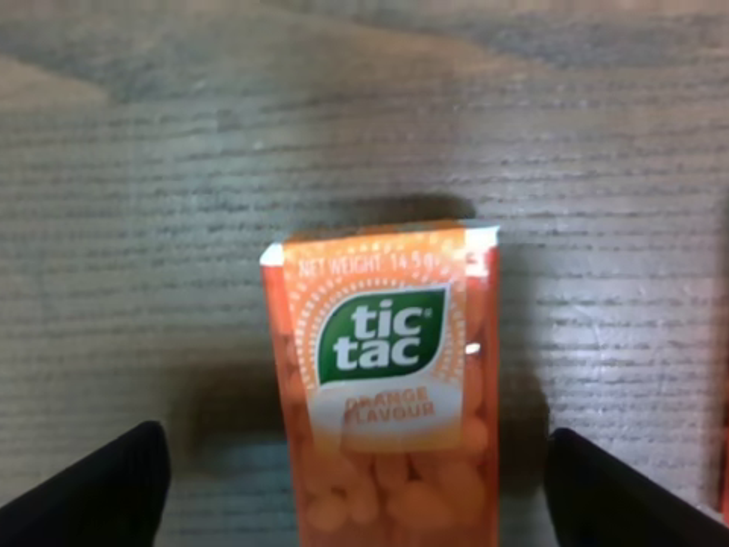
What distance separates the orange candy box at pixel column 389, row 380 from the camera? [cm] Number only.
Answer: 8.0
How far away does the point at column 176, row 110 sit from the point where this was shot? [cm] Number only.
Answer: 8.6
Please tell me the depth of the point at column 274, row 441 as seen from the camera. [cm] Number only.
Answer: 9.9
How far from the point at column 176, row 110 is the orange candy box at pixel column 389, row 380? [cm] Number only.
Answer: 6.0
What's the distance from my viewpoint to the point at column 661, row 473? [cm] Number only.
Answer: 10.0
Not the pixel distance, the real one: how far is the point at column 463, row 22 from the point at column 50, row 251? [cm] Number only.
Answer: 8.6
